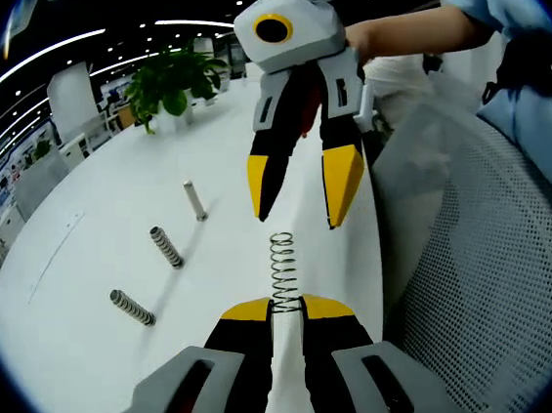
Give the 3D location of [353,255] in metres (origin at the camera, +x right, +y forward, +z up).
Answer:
(0.082, 0.206, -0.052)

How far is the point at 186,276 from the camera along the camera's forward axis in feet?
0.682

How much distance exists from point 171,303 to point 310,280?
0.484 ft

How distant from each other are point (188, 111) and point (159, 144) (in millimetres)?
160

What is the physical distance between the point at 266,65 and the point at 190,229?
0.218 meters

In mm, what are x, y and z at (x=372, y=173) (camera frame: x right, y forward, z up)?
(161, 316, 55)

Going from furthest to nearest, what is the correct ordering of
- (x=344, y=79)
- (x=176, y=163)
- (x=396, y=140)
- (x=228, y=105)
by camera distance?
(x=228, y=105), (x=176, y=163), (x=396, y=140), (x=344, y=79)

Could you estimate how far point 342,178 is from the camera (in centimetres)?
11.8

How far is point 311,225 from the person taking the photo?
247 millimetres

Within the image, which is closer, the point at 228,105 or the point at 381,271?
the point at 381,271

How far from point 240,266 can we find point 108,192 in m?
0.409

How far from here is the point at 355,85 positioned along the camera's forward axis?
11.5 centimetres

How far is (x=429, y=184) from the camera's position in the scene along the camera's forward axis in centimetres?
19.8

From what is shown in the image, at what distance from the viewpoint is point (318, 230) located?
0.238 meters

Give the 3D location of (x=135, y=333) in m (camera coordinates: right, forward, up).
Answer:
(-0.151, 0.152, -0.136)

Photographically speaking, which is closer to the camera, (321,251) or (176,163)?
(321,251)

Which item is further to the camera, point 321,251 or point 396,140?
point 396,140

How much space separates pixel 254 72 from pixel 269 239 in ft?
4.585

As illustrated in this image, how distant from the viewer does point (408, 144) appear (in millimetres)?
243

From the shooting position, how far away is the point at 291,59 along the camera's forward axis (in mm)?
134

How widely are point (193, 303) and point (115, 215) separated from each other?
10.47 inches

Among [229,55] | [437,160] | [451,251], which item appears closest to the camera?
[451,251]

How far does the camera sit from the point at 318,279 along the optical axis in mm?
191
